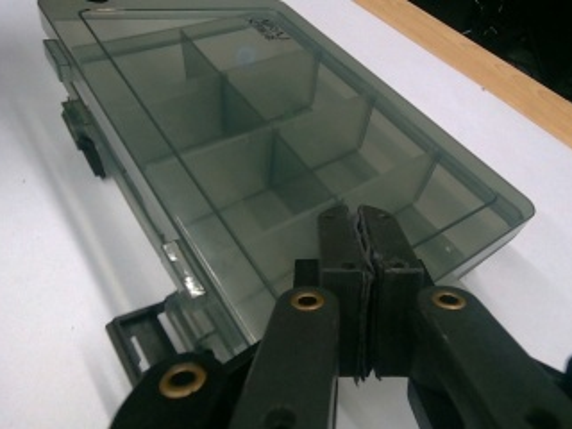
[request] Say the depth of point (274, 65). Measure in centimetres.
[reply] 21.6 centimetres.
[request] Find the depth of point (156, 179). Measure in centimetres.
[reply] 14.0 centimetres.
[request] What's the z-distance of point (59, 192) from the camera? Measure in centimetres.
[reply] 20.0 centimetres.
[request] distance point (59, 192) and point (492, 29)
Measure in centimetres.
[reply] 179.2 centimetres.
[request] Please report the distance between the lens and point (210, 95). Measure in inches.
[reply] 8.1 inches.
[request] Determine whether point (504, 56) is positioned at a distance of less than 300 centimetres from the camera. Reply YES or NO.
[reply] YES.
